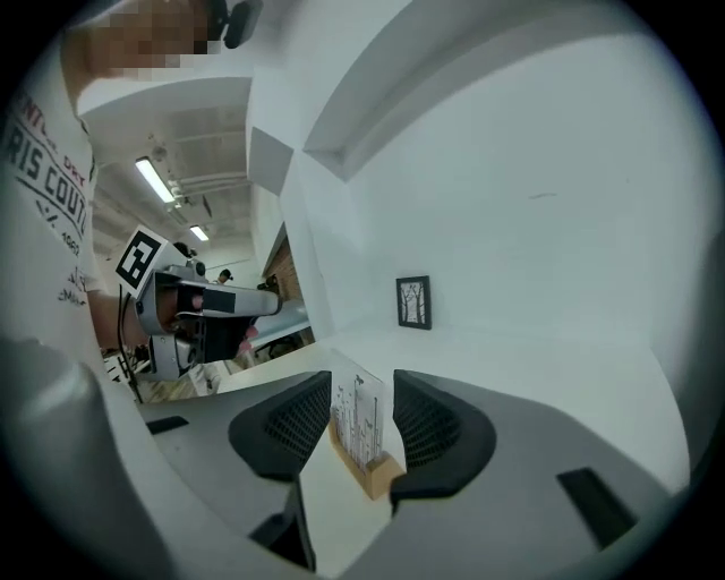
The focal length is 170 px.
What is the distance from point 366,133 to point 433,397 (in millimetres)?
709

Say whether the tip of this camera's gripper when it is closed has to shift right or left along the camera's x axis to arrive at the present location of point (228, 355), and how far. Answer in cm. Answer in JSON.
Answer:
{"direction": "left", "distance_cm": 15.4}

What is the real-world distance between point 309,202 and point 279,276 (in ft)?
7.893

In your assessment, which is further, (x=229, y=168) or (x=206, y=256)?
(x=206, y=256)

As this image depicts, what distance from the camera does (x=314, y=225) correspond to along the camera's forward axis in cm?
57.3

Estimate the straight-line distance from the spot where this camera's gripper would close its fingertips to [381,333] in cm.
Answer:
43.5

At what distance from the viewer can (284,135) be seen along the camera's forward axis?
0.505m

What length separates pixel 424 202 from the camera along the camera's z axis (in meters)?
0.406

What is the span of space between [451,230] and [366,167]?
0.380 meters

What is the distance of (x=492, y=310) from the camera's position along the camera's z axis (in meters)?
0.332

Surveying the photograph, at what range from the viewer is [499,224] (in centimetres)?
28.0

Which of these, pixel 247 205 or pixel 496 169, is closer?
pixel 496 169

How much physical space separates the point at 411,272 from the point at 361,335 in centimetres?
25.4

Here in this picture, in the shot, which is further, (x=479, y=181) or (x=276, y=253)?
(x=276, y=253)

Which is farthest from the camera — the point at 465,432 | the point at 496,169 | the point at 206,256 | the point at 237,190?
the point at 206,256

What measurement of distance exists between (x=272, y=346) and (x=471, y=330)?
2697 millimetres

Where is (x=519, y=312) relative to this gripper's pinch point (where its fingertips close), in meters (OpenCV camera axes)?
(0.339, -0.004, 0.175)

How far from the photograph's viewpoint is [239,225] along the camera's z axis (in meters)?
4.009

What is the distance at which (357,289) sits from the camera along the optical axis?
0.657 m

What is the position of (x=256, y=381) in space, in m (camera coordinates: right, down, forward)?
(-0.265, 0.237, 0.369)

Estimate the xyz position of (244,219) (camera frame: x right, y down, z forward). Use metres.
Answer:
(-3.031, -1.813, 3.805)

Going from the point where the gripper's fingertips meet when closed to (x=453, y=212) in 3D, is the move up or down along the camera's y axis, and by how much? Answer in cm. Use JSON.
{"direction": "up", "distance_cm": 23.1}

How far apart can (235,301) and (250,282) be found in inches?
217.54

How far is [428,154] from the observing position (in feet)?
1.137

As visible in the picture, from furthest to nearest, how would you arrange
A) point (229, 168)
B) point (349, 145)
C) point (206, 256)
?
point (206, 256)
point (229, 168)
point (349, 145)

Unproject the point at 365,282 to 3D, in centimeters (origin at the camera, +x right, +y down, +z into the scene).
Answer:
(2.0, -2.4, 67.6)

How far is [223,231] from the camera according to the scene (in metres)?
3.909
